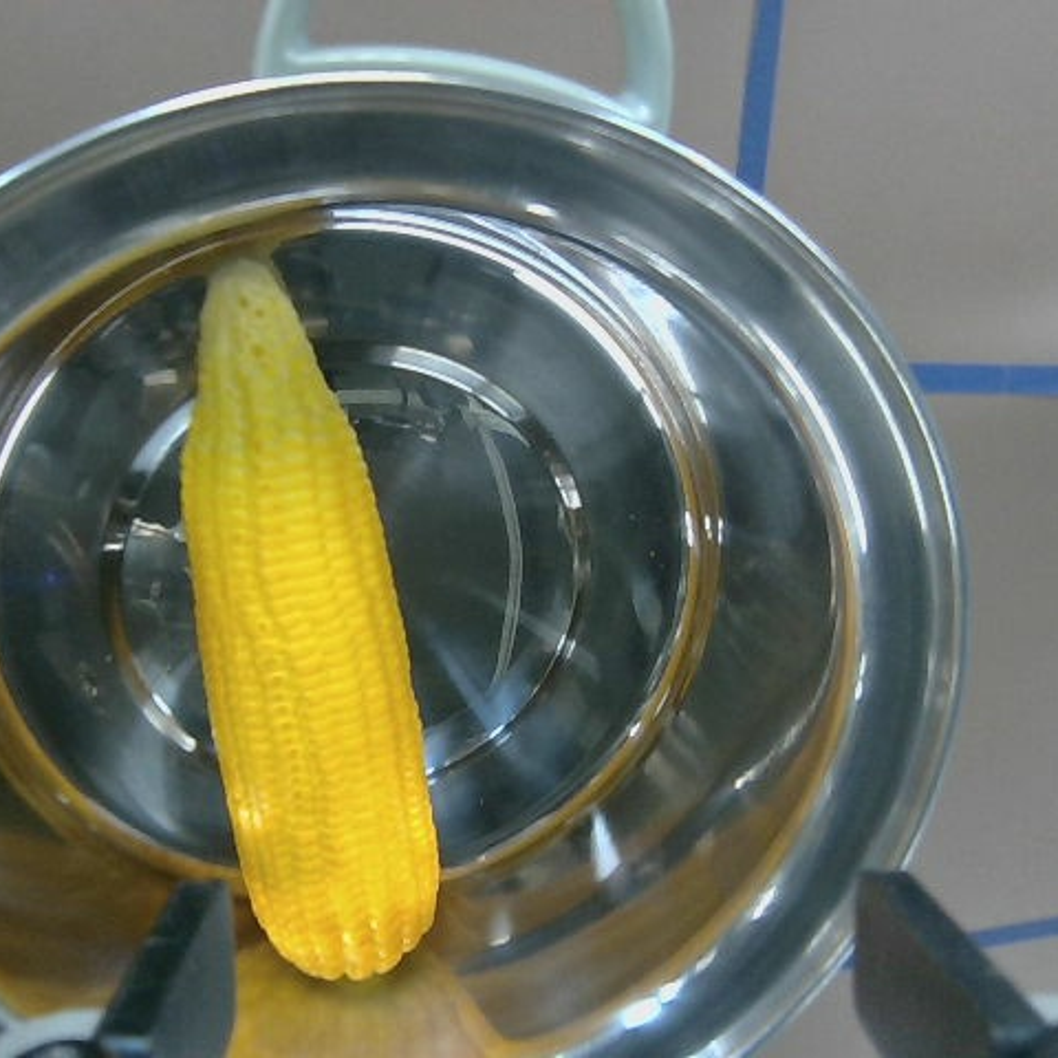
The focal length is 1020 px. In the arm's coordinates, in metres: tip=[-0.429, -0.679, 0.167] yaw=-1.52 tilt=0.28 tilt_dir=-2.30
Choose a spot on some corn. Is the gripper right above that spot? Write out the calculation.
Corn: pixel (314, 717)
Going straight down, the gripper lands at: (400, 595)
Gap right in the picture ≈ -0.028 m
Gap up in the picture ≈ -0.005 m
Picture right, in the arm's axes = (cos(yaw), sin(yaw)) = (cos(-1.52), sin(-1.52)) = (0.051, -0.999)
Picture up, in the arm's axes = (-sin(yaw), cos(yaw)) = (0.999, 0.051)
Move = gap right × picture right + gap up × picture up = -0.028 × (0.051, -0.999) + (-0.005) × (0.999, 0.051) = (-0.006, 0.028) m
New position = tip + move = (-0.429, -0.679) + (-0.006, 0.028) = (-0.435, -0.651) m
Distance to move = √((-0.006)² + 0.028²) = 0.029 m
Lined up (within 0.02 m)? 0.029 ≥ 0.02, so no
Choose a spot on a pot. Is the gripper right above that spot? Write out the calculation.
Pot: pixel (666, 497)
Going straight down, the gripper lands at: (400, 595)
Gap right in the picture ≈ 0.070 m
Gap up in the picture ≈ 0.031 m
Picture right, in the arm's axes = (cos(yaw), sin(yaw)) = (cos(-1.52), sin(-1.52)) = (0.051, -0.999)
Picture up, in the arm's axes = (-sin(yaw), cos(yaw)) = (0.999, 0.051)
Move = gap right × picture right + gap up × picture up = 0.070 × (0.051, -0.999) + 0.031 × (0.999, 0.051) = (0.035, -0.068) m
New position = tip + move = (-0.429, -0.679) + (0.035, -0.068) = (-0.394, -0.747) m
Distance to move = √(0.035² + (-0.068)²) = 0.076 m
Lined up (within 0.02 m)? 0.076 ≥ 0.02, so no
